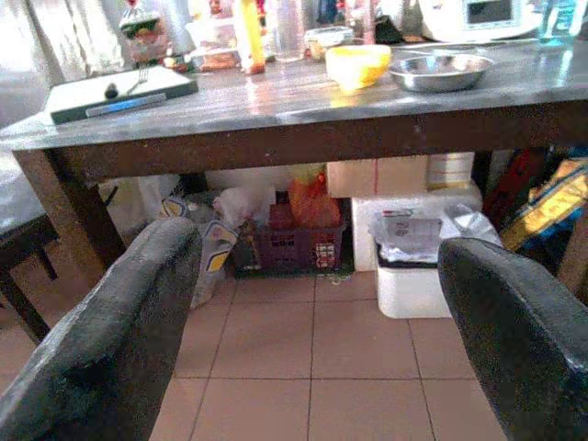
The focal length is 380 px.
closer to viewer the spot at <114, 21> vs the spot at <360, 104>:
the spot at <360, 104>
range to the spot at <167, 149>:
61.4 centimetres
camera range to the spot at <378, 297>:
112.5 centimetres
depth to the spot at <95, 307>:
6.4 centimetres
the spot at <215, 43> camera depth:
96.5 centimetres
